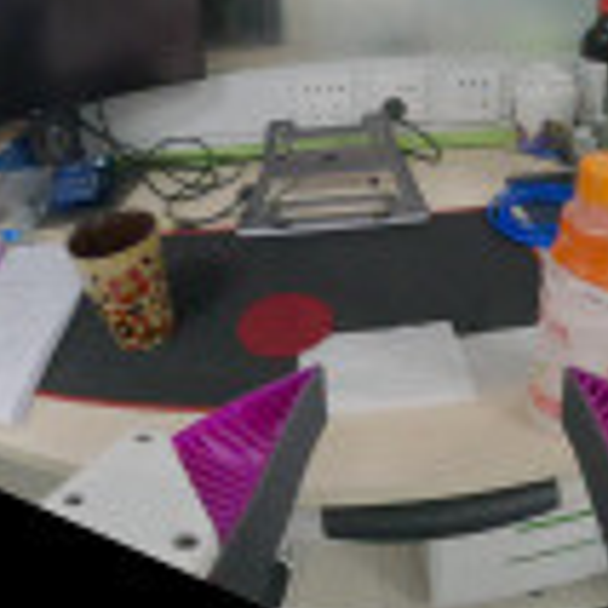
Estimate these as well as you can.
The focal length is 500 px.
Operator: What depth would a depth sensor at the camera report for the spot at (519, 20)?
Robot: 64.2 cm
Operator: camera to the spot at (312, 220) distance pls
Robot: 59.8 cm
Operator: Judge whether the spot at (456, 88) lies more than 40 cm away from the camera. Answer yes or no.
Robot: yes
Operator: Say how far the spot at (238, 111) is from the spot at (192, 152).
Robot: 10.7 cm
